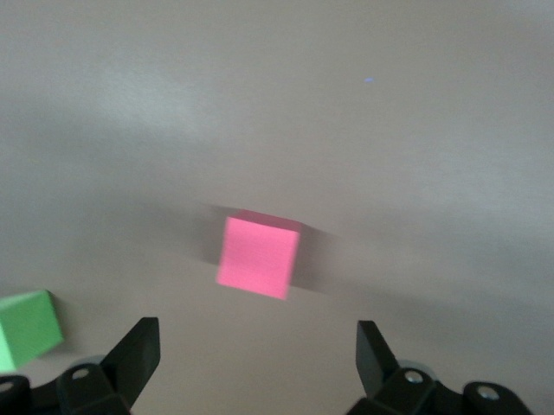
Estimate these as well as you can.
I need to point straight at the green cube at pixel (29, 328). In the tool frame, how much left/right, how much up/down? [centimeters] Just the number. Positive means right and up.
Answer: (-24.9, -7.5)
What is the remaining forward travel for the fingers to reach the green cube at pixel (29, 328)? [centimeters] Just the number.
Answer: 17.5
